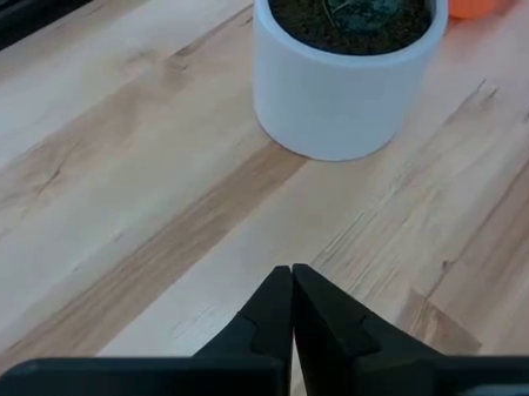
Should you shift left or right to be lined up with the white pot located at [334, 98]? right
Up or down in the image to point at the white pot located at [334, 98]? up
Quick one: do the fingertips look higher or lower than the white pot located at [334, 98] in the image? lower
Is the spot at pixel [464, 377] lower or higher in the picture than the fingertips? lower
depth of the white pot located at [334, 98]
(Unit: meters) 0.187
